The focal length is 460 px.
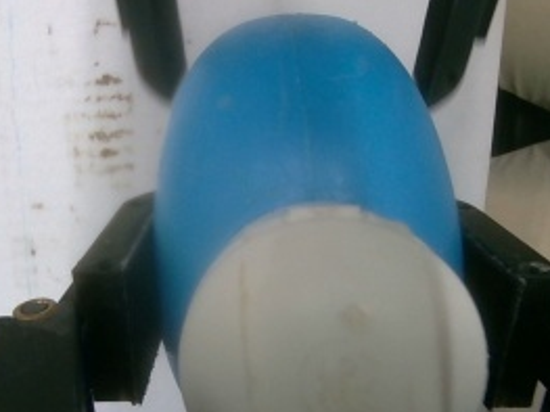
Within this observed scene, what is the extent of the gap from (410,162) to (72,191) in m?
0.262

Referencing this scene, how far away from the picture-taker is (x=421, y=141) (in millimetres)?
83

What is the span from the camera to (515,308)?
76mm

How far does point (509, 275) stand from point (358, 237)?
3.1 centimetres

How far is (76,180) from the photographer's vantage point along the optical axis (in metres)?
0.289

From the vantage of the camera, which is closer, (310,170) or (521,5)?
(310,170)

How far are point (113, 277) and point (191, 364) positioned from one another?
2.1 cm

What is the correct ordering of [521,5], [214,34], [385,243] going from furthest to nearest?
[521,5] → [214,34] → [385,243]

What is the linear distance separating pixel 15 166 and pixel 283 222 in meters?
0.282

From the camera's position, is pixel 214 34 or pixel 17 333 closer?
pixel 17 333

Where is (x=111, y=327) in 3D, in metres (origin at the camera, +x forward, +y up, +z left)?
(0.074, -0.020, 0.027)

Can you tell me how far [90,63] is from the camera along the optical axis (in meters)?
0.278

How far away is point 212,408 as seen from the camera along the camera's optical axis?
60 millimetres

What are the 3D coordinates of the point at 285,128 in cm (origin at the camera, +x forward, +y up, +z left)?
(7.6, 1.3, -0.2)

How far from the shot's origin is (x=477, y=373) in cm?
6.3

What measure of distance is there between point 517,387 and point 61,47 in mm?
295

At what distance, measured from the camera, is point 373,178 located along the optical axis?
7.4 centimetres

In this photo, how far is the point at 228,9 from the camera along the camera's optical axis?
27.4 cm

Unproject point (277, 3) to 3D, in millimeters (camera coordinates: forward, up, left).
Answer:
(273, 122, -1)

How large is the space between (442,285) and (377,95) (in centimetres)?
3.7

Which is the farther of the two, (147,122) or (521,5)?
(521,5)

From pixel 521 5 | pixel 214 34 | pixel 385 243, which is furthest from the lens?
pixel 521 5

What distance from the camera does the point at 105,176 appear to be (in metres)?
0.289
